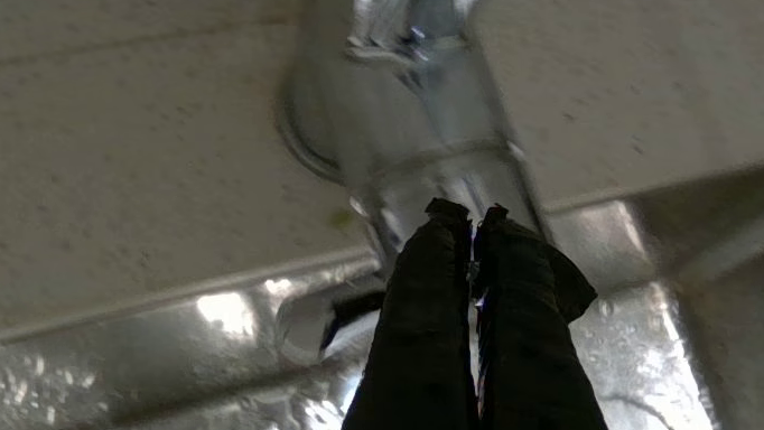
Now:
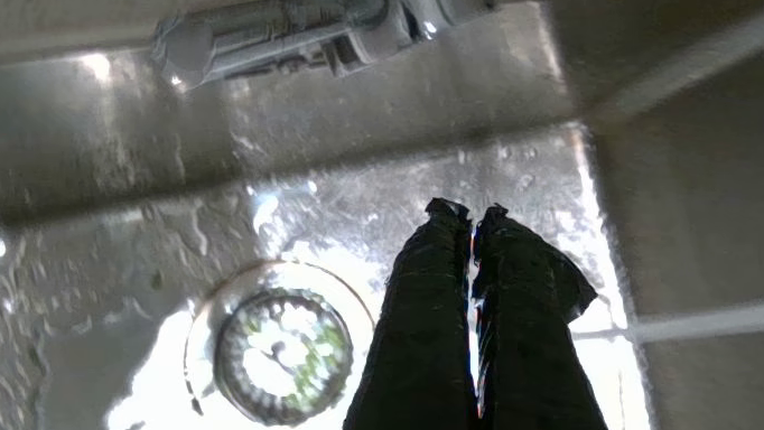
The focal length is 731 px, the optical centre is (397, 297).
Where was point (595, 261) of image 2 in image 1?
[688, 414]
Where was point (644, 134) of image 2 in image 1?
[731, 295]
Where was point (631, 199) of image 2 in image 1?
[725, 359]
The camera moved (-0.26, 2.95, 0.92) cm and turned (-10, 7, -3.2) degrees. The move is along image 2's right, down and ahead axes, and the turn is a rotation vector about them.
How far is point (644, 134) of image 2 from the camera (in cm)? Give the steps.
Match in image 1: (731, 295)
Lens distortion: small
Corrected for the turn = (731, 295) rotated by (10, -7, 3.2) degrees = (635, 185)
Disparity in y = 185 - 134 = 51 px
Pixels from centre = 185 - 297 = -112 px
Depth = (focal length * move down - pixels from centre * move ahead) / disparity = (731 * 2.95 - (-112) * 0.92) / 51 = (2156.45 - (-103.04)) / 51 = 2259.49 / 51 = 44.3 cm
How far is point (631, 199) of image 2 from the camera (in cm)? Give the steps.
Match in image 1: (725, 359)
Lens distortion: small
Corrected for the turn = (725, 359) rotated by (10, -7, 3.2) degrees = (622, 246)
Disparity in y = 246 - 199 = 47 px
Pixels from centre = 246 - 297 = -51 px
Depth = (focal length * move down - pixels from centre * move ahead) / disparity = (731 * 2.95 - (-51) * 0.92) / 47 = (2156.45 - (-46.92)) / 47 = 2203.37 / 47 = 46.9 cm
